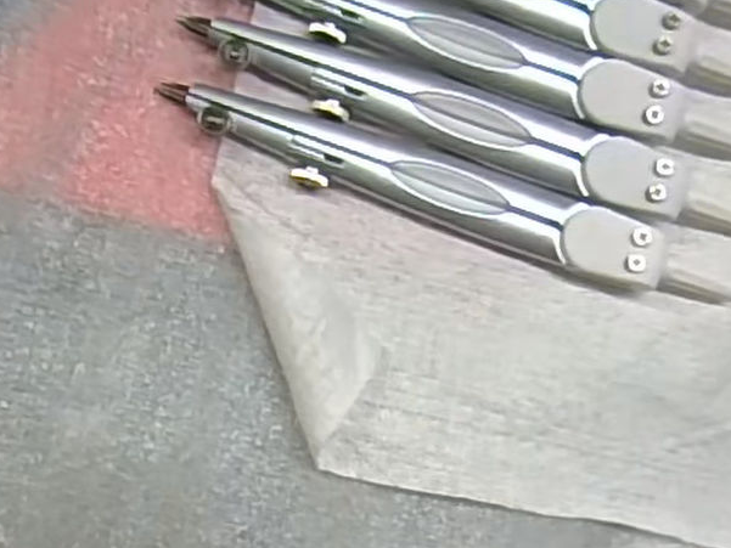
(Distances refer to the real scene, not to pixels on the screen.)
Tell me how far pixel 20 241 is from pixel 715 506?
16.3 cm

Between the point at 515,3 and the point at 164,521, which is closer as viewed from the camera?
the point at 164,521

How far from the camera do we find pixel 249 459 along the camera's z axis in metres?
0.177

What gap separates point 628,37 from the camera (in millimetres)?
192

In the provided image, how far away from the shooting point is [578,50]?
193 millimetres

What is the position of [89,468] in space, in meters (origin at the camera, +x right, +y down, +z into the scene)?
(-0.053, 0.037, 0.172)

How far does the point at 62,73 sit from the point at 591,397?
132mm

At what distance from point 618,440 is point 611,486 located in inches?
0.40

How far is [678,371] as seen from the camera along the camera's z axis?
0.198 meters

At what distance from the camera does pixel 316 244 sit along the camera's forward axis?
0.625ft

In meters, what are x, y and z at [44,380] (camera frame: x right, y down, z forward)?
(-0.063, 0.021, 0.177)

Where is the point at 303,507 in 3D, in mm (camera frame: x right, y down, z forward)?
(-12, 46, 176)

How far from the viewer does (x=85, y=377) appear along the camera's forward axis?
0.177 m

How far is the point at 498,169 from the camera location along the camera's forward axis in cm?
19.3

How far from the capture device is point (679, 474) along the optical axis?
0.651 ft

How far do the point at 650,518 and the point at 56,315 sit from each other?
0.134 m

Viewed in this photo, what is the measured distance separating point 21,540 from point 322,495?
0.057m

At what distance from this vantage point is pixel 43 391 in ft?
0.578

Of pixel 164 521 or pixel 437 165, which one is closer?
pixel 164 521

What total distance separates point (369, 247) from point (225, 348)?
3.8 cm

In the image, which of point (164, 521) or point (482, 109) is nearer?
point (164, 521)
